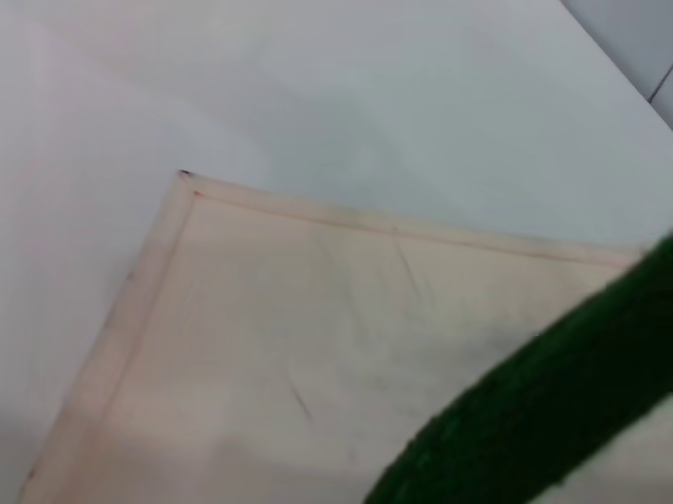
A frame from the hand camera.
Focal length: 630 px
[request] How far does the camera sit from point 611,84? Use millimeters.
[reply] 478 mm.
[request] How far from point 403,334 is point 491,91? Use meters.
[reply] 0.218 m.
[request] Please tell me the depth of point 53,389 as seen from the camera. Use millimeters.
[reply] 266 mm.
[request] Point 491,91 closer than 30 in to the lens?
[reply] Yes.
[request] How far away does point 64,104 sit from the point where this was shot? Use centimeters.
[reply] 36.8 cm.
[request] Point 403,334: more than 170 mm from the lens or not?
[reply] Yes.
